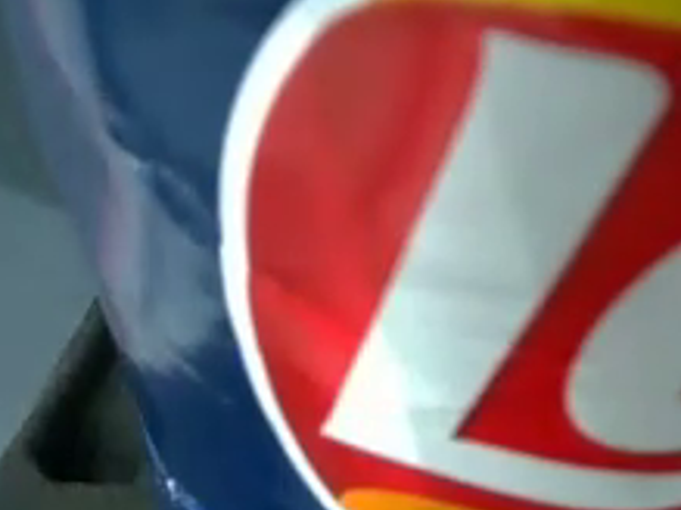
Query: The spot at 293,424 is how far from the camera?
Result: Around 5.8 cm
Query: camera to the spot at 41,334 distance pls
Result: Around 39.3 cm
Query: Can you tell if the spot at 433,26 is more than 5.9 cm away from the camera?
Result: No
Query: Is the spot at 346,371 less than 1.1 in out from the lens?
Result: No
